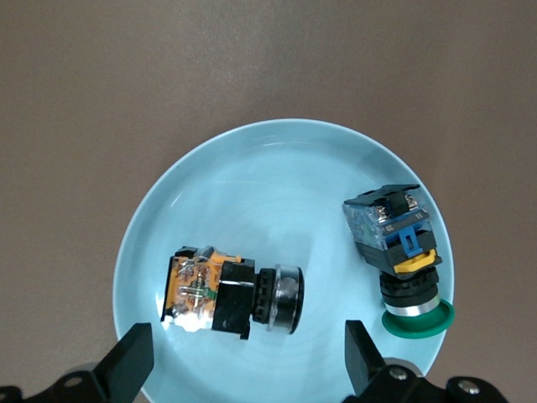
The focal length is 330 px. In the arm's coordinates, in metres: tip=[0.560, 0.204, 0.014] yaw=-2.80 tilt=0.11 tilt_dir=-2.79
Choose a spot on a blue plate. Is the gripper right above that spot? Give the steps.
Blue plate: pixel (260, 192)
Going straight down, the gripper lands at: (250, 328)
Offset right in the image: about 0.008 m
Offset up in the image: about 0.068 m
Image right, in the arm's axes = (cos(yaw), sin(yaw)) = (cos(-2.80), sin(-2.80)) = (-0.942, -0.335)
Image up, in the arm's axes = (-sin(yaw), cos(yaw)) = (0.335, -0.942)
Move = offset right * image right + offset up * image up = 0.008 * (-0.942, -0.335) + 0.068 * (0.335, -0.942) = (0.015, -0.067) m
New position = tip + move = (0.560, 0.204) + (0.015, -0.067) = (0.575, 0.137) m
Length of the move = sqrt(0.015^2 + (-0.067)^2) = 0.069 m
Lined up (within 0.02 m)? 0.069 >= 0.02, so no
